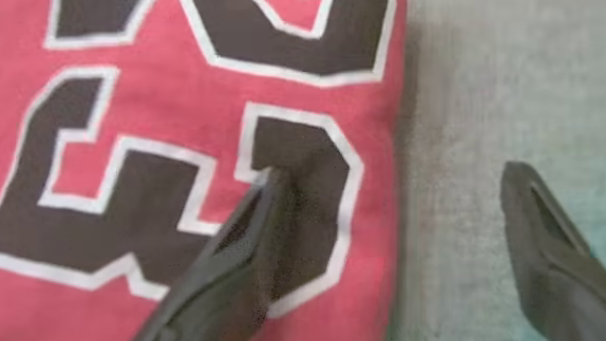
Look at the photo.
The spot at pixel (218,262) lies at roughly 86 mm from the camera.
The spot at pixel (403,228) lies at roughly 110 mm from the camera.
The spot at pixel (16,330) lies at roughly 104 mm from the camera.
